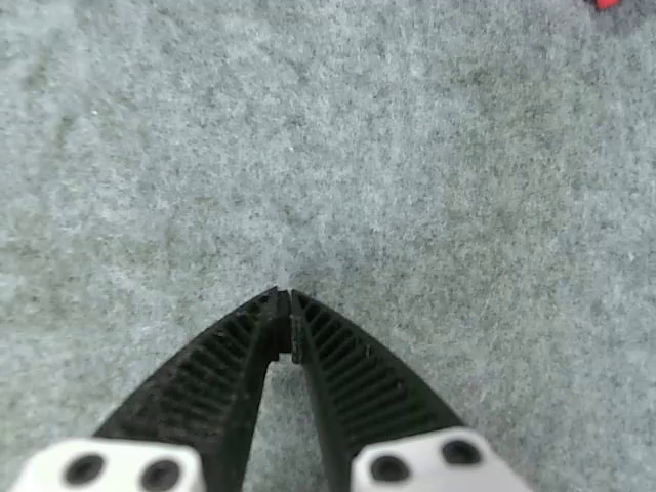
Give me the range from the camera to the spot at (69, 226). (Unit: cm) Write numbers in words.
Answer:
Thirteen centimetres
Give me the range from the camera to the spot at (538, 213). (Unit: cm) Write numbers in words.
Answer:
Fifteen centimetres
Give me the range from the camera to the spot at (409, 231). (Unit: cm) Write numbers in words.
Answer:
Fifteen centimetres
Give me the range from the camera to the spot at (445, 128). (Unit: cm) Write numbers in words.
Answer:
Fifteen centimetres
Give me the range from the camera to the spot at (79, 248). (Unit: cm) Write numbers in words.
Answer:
Thirteen centimetres
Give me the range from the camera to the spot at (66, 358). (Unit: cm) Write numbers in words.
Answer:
Thirteen centimetres
